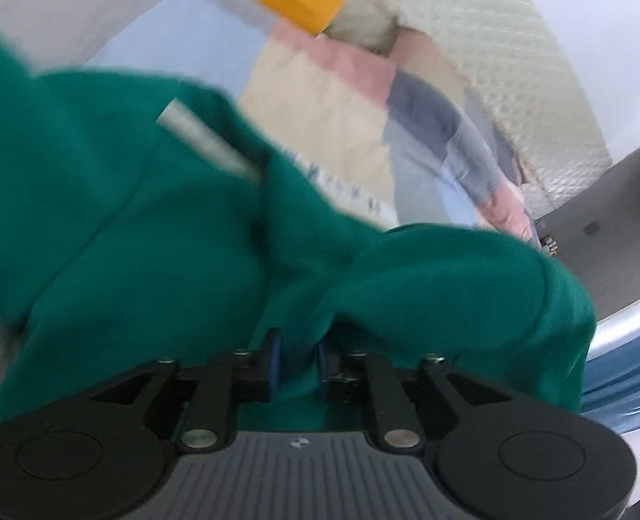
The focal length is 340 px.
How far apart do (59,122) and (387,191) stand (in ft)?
1.349

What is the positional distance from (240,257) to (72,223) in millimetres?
100

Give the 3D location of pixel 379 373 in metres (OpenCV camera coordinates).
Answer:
(0.016, 0.031, 0.090)

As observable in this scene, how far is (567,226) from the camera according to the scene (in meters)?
1.394

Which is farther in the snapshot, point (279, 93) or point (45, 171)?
point (279, 93)

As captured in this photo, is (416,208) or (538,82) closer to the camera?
(416,208)

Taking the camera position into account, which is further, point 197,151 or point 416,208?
point 416,208

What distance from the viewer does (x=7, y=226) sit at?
0.108 meters

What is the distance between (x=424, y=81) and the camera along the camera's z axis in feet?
2.084

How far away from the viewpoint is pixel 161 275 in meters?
0.156

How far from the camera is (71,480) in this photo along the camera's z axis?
0.040 meters

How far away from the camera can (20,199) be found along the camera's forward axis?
114 millimetres

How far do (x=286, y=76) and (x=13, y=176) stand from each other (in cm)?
40.2

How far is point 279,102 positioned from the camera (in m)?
0.395

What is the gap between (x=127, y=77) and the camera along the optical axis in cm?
18.6

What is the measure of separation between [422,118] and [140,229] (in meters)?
0.617

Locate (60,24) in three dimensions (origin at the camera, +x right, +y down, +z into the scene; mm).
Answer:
(-254, -235, 206)
